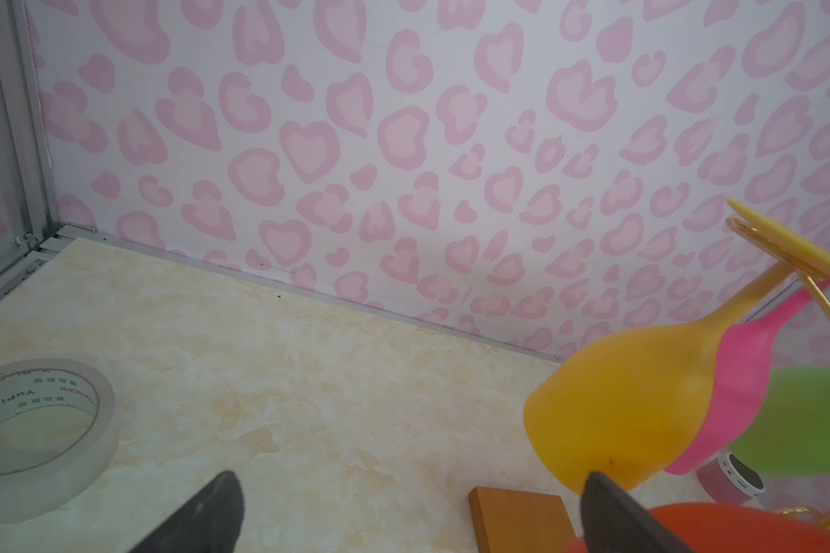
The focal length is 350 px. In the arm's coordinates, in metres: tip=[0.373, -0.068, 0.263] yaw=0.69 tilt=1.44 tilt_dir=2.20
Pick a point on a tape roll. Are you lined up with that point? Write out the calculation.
Tape roll: at (20, 387)
Spot straight below the gripper: below the image
Error right in the image ≈ -0.230 m
Error up in the image ≈ 0.139 m
Image right, in the arm's axes = (cos(yaw), sin(yaw)) = (cos(0.69), sin(0.69)) = (0.771, 0.637)
Image up, in the arm's axes = (-sin(yaw), cos(yaw)) = (-0.637, 0.771)
Move = error right × image right + error up × image up = -0.230 × (0.771, 0.637) + 0.139 × (-0.637, 0.771) = (-0.266, -0.039) m
New position = tip + move = (0.373, -0.068) + (-0.266, -0.039) = (0.107, -0.107) m
Distance to move = √((-0.266)² + (-0.039)²) = 0.269 m
Lined up (within 0.02 m)? 0.269 ≥ 0.02, so no
